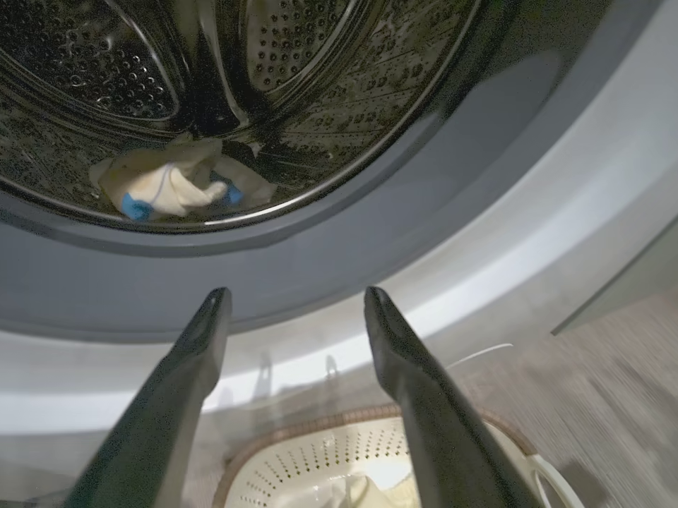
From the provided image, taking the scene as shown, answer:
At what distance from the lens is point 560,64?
0.458 feet

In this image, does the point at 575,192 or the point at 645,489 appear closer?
the point at 575,192

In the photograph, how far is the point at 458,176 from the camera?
192 mm

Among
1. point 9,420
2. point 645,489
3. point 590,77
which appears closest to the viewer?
point 590,77

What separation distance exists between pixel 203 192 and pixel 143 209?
4.1cm

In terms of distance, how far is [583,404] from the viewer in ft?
1.717

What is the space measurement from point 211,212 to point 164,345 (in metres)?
0.095

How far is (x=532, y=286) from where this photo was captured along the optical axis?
25.2cm

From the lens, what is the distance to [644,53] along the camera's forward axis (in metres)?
0.141

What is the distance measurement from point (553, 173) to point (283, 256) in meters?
0.163

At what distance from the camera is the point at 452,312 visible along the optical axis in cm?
26.7

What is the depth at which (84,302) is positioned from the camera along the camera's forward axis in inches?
7.02

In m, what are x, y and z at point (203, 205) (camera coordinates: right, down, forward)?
(-0.095, -0.034, 0.232)

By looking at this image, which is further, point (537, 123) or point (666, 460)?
point (666, 460)

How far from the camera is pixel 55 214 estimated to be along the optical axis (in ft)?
0.646

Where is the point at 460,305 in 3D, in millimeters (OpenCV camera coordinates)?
(87, 38, 265)

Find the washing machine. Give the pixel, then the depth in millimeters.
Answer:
(556,161), 181 millimeters

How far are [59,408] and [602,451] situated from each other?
0.623 metres
